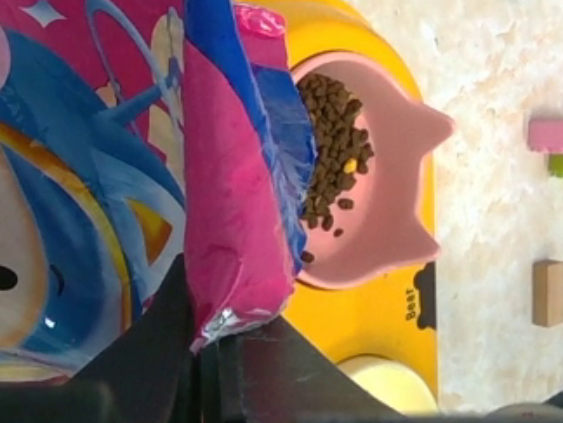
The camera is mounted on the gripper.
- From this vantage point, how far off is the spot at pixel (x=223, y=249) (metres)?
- around 0.103 metres
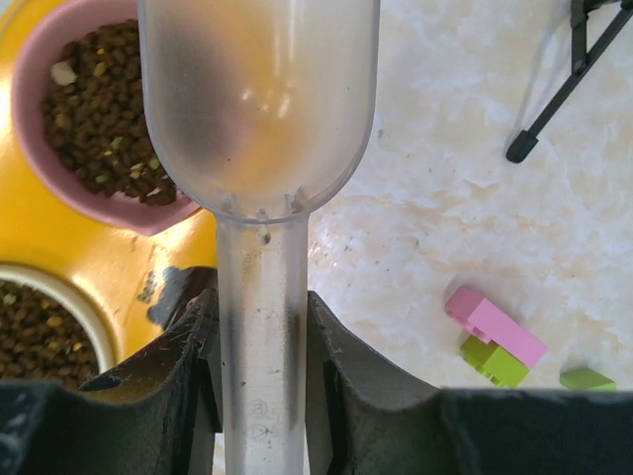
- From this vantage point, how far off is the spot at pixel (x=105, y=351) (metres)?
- around 0.243 metres
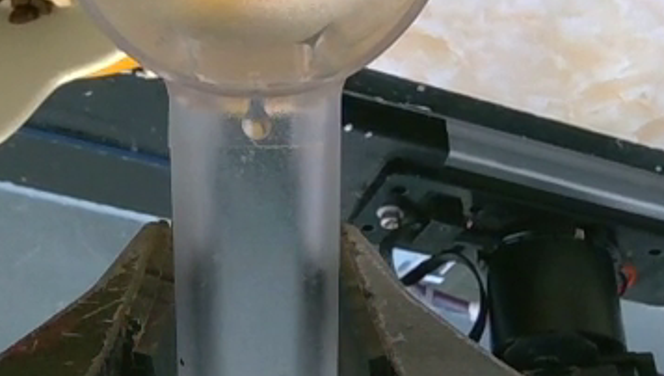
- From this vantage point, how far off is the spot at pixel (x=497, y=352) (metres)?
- around 0.387 metres
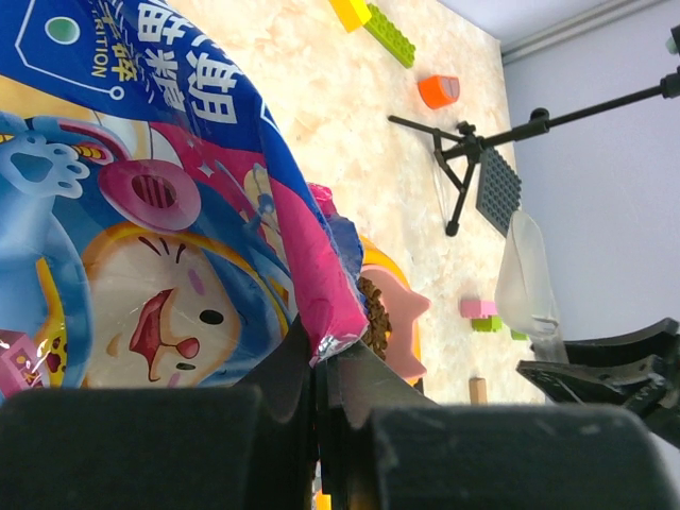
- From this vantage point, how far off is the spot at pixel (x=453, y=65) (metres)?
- around 0.740 metres
